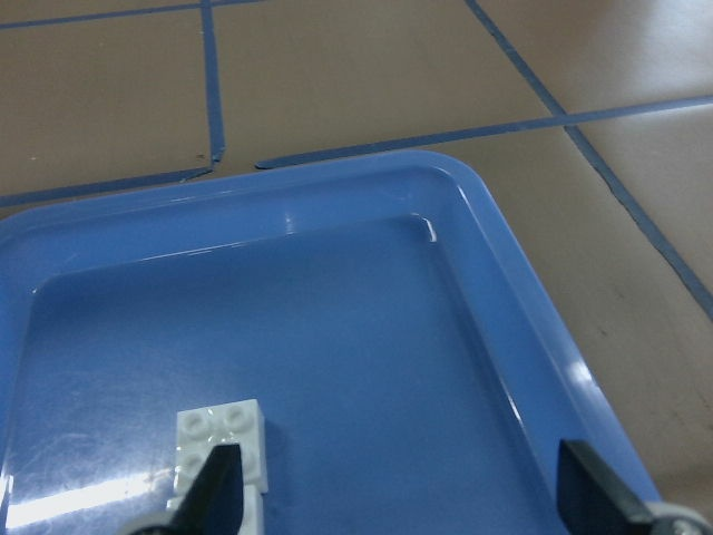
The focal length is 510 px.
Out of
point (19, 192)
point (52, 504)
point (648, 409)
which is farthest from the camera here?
point (19, 192)

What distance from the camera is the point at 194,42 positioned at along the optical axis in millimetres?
441

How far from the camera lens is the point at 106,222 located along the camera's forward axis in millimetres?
268

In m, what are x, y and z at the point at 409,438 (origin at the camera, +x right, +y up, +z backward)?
(0.020, -0.075, -0.222)

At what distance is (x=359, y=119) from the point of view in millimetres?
369

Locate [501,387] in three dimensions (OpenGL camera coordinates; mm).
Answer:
(63, -56, -235)

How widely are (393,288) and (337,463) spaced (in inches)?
3.72

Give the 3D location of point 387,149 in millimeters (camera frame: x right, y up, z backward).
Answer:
(16, 77, -348)

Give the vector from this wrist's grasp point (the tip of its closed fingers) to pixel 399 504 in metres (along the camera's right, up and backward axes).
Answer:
(0.004, -0.036, -0.046)

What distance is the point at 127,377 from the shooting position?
9.49 inches

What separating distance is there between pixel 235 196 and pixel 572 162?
21.7 centimetres

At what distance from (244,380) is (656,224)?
0.815 feet

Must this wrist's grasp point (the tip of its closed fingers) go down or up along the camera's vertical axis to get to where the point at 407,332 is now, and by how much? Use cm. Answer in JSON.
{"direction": "up", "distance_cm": 2.6}

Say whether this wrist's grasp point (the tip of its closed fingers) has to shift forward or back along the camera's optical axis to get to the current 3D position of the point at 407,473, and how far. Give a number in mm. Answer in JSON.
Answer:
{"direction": "forward", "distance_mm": 53}

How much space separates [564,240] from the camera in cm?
29.6

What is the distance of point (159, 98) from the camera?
388mm

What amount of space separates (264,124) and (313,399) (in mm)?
215

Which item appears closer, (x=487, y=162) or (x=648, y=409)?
(x=648, y=409)

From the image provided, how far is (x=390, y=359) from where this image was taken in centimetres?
24.6

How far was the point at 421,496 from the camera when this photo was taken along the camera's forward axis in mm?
207

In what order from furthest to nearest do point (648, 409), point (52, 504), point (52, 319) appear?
point (52, 319) → point (648, 409) → point (52, 504)

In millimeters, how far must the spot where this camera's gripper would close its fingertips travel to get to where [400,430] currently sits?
66

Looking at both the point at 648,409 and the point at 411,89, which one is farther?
the point at 411,89

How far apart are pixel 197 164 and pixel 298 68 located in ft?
0.426

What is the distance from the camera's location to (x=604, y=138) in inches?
13.90

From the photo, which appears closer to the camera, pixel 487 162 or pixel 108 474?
pixel 108 474
